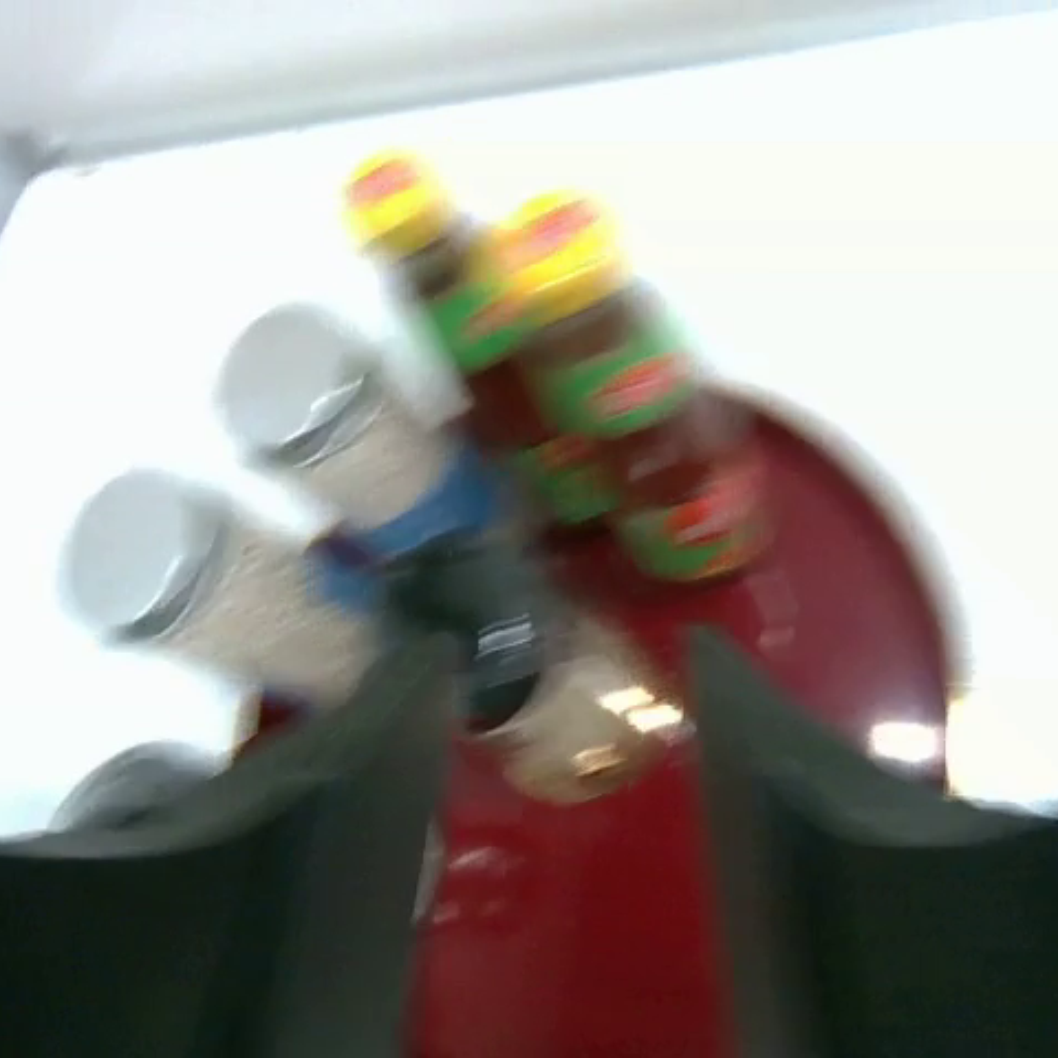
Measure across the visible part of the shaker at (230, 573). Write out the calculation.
Physical size ≈ 4.8 cm
Edge pixels: (194, 661), (251, 525)
Apparent size = √((251 - 194)² + (661 - 525)²) = 147 px
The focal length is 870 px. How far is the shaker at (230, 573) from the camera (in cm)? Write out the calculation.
Depth = focal length × physical size / apparent size = 870 × 4.8 / 147 = 28.4 cm
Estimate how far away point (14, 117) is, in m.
0.659
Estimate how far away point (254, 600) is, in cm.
28.9
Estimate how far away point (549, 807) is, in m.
0.351
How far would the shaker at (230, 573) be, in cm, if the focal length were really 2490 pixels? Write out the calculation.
Depth = focal length × physical size / apparent size = 2490 × 4.8 / 147 = 81.3 cm
